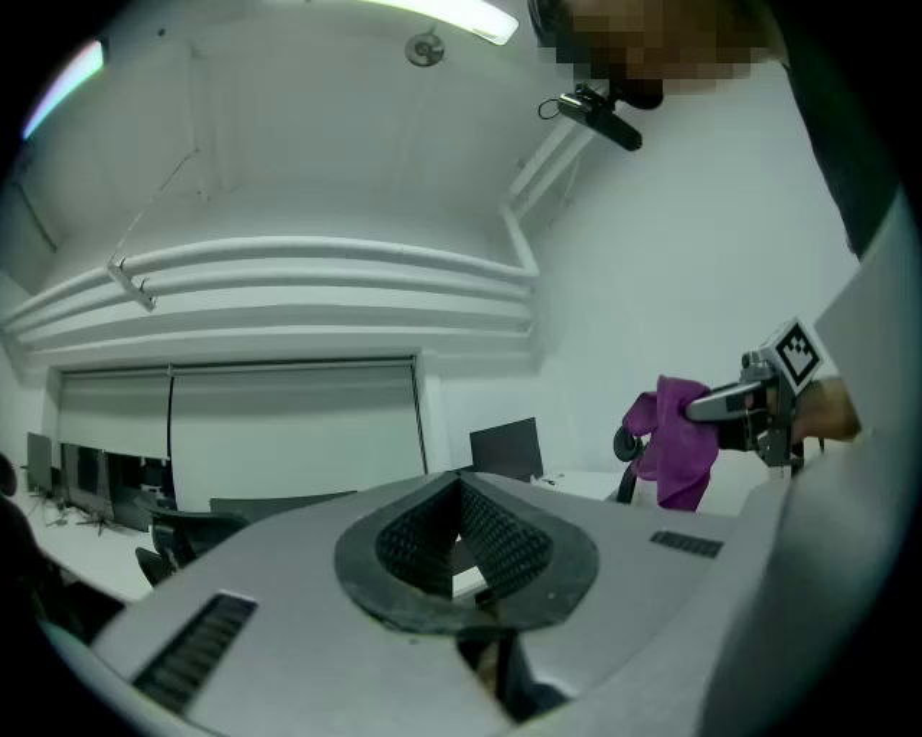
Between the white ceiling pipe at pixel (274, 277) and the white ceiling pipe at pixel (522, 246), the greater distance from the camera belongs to the white ceiling pipe at pixel (522, 246).
